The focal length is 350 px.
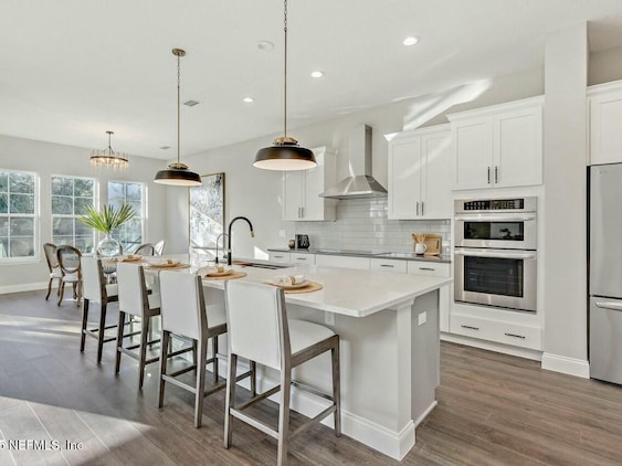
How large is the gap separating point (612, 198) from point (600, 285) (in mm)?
687

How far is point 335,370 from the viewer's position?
2031 mm

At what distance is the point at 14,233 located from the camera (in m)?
6.53

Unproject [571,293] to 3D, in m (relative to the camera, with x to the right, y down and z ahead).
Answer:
(2.15, 0.50, 2.89)

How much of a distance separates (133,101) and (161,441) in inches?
159

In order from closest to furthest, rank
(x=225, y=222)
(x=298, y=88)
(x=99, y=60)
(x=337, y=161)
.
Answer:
(x=99, y=60) → (x=298, y=88) → (x=337, y=161) → (x=225, y=222)

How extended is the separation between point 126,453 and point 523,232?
342 centimetres

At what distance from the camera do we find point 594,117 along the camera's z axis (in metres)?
2.82

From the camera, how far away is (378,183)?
457 cm

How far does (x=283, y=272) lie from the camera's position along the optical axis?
2.79 meters

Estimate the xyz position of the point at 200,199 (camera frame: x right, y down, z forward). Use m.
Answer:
(-2.31, -0.71, 7.49)

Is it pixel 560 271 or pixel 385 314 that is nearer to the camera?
pixel 385 314

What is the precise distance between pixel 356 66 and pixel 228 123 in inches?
103

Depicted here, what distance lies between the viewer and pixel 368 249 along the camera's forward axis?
192 inches

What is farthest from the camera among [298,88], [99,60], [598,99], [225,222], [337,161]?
[225,222]

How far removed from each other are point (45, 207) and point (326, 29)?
6.49m

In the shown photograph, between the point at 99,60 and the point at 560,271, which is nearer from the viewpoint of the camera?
the point at 560,271

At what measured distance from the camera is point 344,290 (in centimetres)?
202

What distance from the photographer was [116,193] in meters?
7.73

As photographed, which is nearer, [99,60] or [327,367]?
[327,367]

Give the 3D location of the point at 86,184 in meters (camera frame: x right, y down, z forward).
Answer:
(-4.57, -0.98, 7.34)

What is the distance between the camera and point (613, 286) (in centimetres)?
270

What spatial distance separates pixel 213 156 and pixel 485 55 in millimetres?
5393
